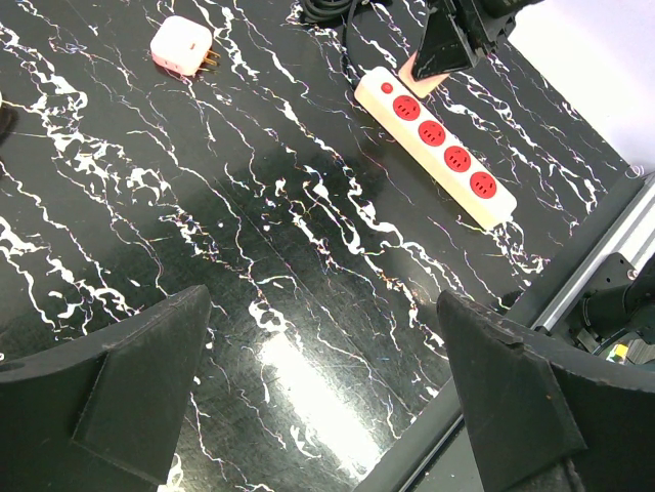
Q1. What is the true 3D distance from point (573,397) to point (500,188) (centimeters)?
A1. Roughly 46.7 centimeters.

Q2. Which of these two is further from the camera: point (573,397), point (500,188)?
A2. Point (500,188).

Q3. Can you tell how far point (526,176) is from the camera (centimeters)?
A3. Roughly 54.8 centimeters.

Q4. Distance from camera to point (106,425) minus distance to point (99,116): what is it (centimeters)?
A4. Roughly -35.0 centimeters.

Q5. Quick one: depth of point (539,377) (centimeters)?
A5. Roughly 8.1 centimeters.

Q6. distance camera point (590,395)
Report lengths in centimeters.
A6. Roughly 6.6 centimeters.

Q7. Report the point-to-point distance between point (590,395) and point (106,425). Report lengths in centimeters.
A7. Roughly 9.1 centimeters.

